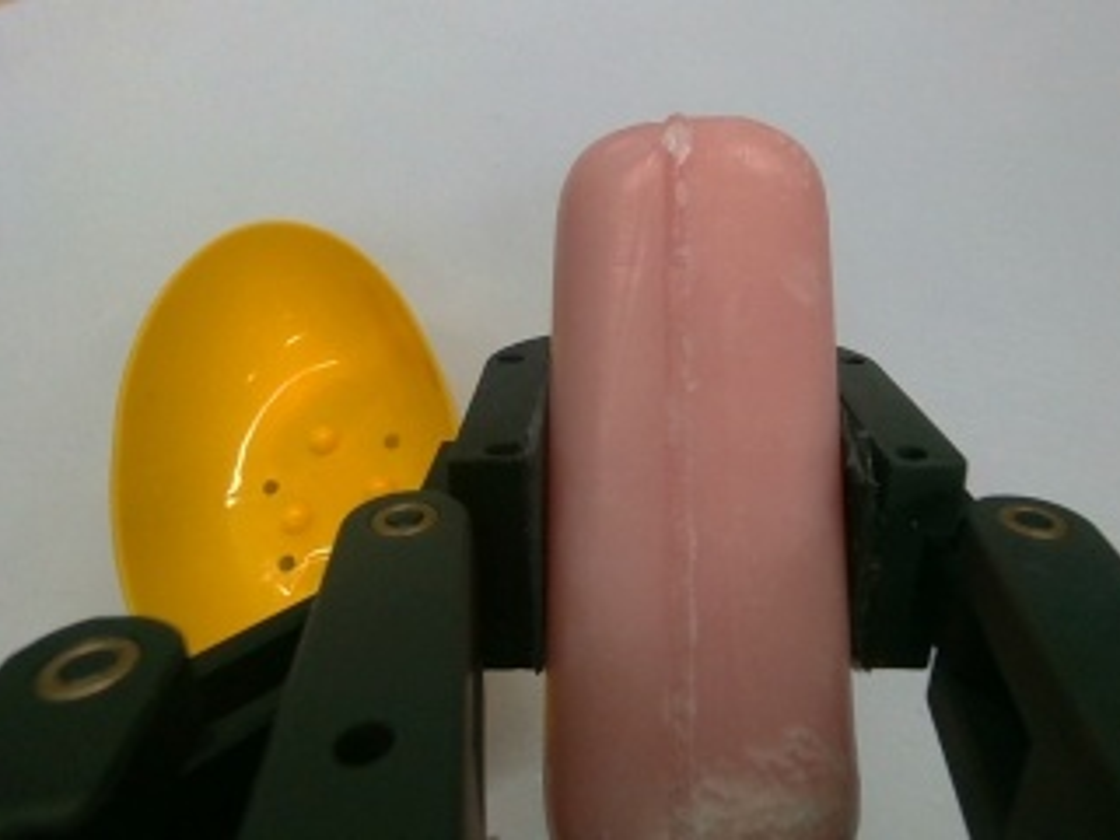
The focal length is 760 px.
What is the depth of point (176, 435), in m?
0.174
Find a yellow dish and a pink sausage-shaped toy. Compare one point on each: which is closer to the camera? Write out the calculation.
Yellow dish: pixel (285, 411), depth ≈ 19.4 cm
Pink sausage-shaped toy: pixel (701, 708), depth ≈ 6.9 cm
Comparison: 6.9 < 19.4
Closer: pink sausage-shaped toy
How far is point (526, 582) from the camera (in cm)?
8.1
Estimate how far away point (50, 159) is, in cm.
25.2
